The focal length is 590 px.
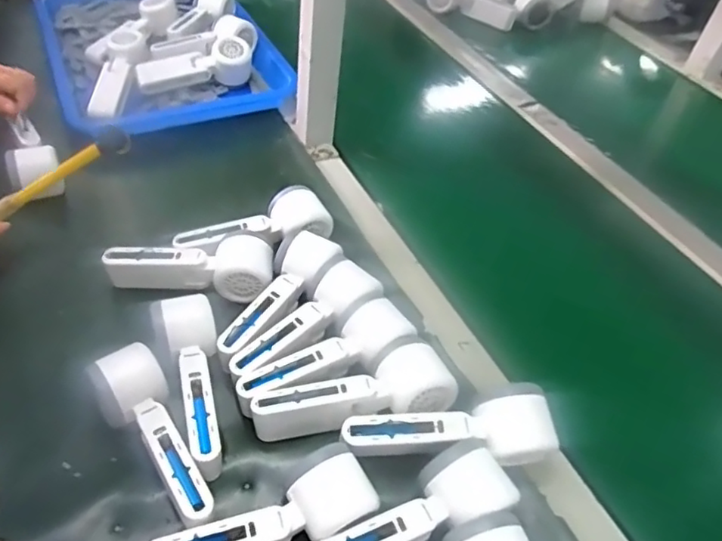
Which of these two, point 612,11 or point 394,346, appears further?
point 612,11

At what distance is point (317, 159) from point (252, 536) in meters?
0.502

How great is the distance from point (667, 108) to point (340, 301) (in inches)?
31.87

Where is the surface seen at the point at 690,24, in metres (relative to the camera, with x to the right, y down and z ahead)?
(0.610, -0.461, 1.197)

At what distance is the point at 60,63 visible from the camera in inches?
32.66

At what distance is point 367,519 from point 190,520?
125 mm

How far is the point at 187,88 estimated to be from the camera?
810mm

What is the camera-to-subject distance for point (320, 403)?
0.477 meters

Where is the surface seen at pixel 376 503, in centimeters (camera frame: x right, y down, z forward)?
(1.0, 16.9, 43.0)

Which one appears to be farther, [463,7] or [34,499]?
[463,7]

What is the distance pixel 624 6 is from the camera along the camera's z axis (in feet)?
3.786

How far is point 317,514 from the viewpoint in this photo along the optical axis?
422 mm

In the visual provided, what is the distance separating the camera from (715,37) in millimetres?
997

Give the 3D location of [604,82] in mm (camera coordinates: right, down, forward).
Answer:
(459, -359, 1202)

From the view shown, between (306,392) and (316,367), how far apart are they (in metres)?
0.030

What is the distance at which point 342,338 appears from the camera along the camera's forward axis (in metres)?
0.526

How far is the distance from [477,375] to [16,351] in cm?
42.7

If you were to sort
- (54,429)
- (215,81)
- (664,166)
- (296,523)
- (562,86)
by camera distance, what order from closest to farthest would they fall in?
(296,523) < (54,429) < (215,81) < (664,166) < (562,86)

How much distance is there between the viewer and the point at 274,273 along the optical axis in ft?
1.895

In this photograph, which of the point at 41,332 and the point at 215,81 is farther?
the point at 215,81

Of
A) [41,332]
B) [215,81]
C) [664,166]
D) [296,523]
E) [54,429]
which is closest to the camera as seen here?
[296,523]

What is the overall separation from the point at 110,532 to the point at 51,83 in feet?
2.159

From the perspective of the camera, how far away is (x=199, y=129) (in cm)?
77.5
